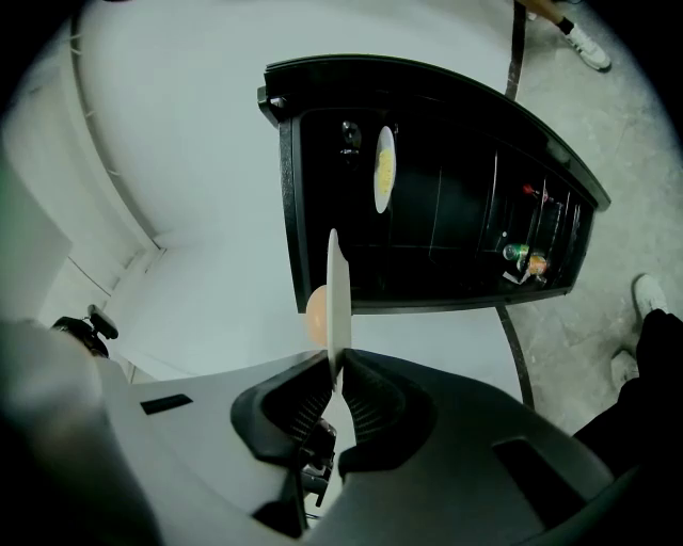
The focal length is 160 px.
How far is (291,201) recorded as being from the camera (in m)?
0.239

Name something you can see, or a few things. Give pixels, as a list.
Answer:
- plate (336, 288)
- food (317, 315)
- fridge door (540, 229)

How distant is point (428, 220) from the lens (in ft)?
1.785

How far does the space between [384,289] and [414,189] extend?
1.264 feet

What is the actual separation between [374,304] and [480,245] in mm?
644

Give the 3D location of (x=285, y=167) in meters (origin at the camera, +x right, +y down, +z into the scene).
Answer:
(-0.080, -0.158, 0.216)

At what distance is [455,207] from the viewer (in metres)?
0.509

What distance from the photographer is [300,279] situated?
0.297 metres

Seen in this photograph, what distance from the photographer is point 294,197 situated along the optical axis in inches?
9.35

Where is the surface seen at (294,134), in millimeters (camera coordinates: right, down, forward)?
(-65, -202, 193)

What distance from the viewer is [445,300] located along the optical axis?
322 mm

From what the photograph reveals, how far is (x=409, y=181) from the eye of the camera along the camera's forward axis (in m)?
0.481

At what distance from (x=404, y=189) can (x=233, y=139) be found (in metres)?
0.912

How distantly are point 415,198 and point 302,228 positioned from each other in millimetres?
455

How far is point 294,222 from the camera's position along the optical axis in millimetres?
253
